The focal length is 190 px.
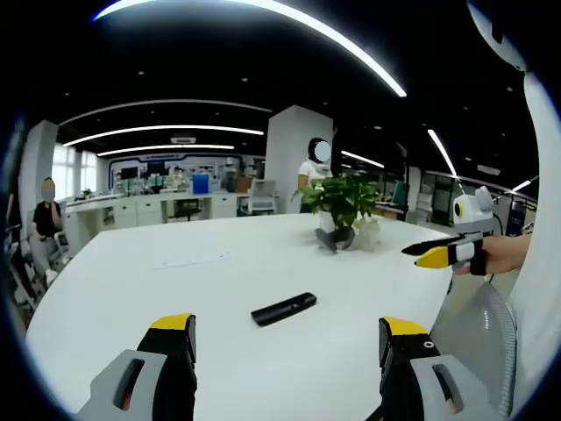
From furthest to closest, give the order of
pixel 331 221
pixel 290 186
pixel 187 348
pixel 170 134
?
pixel 170 134 → pixel 290 186 → pixel 331 221 → pixel 187 348

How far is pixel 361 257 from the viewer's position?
664mm

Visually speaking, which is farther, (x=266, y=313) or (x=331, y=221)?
(x=331, y=221)

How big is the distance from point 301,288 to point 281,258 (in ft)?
0.616

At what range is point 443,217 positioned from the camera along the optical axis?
379.0 centimetres

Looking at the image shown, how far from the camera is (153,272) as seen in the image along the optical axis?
1.424ft

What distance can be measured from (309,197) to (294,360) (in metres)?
0.655

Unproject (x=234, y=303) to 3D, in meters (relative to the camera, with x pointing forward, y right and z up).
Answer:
(0.375, -0.122, -0.171)

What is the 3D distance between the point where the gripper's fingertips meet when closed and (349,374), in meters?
0.219

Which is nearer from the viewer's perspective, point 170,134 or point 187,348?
point 187,348

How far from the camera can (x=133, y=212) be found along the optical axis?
1.732m

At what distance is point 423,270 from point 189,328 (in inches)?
28.85

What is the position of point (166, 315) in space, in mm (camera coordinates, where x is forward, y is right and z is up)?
(292, -256, -186)

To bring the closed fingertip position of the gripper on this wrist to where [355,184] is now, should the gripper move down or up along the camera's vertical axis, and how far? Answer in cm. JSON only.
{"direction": "up", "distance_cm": 23.3}

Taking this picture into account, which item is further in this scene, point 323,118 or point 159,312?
point 323,118

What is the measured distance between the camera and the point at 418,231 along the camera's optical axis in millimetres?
1104

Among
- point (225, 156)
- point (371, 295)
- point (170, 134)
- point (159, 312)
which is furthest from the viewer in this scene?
point (225, 156)

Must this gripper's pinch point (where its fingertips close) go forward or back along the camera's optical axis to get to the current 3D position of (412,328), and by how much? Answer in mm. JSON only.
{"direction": "back", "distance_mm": 46}

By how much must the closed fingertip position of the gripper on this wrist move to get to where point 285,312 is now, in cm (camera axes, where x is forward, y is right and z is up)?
(22.5, -0.5, -12.6)

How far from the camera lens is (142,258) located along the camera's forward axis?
49.8cm

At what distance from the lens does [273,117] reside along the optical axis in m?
3.176

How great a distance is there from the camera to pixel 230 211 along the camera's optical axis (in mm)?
2574

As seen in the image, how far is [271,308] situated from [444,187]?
554.3 cm

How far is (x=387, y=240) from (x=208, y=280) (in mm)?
862

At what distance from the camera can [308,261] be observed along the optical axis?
616 mm

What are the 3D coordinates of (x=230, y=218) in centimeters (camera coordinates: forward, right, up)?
(113.0, -37.3, 4.6)

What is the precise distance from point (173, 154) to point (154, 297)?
15.962ft
